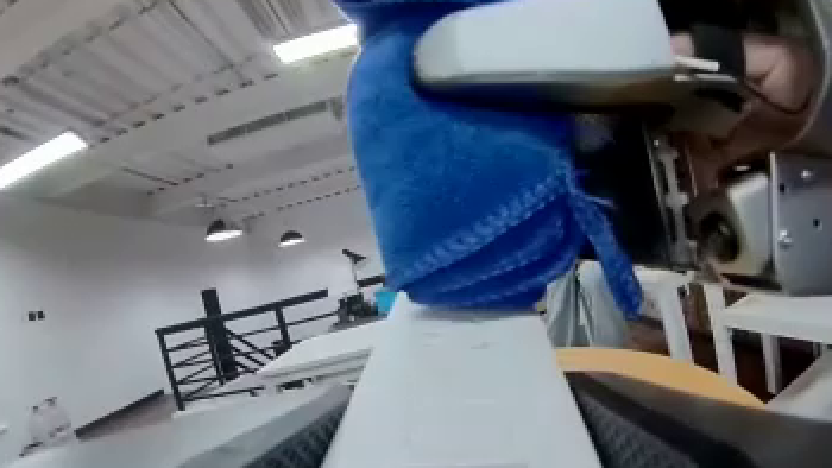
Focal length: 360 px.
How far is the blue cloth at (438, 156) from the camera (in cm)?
10.2
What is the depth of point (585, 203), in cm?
9.2
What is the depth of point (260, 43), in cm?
240.7
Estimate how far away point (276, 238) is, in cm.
448.1
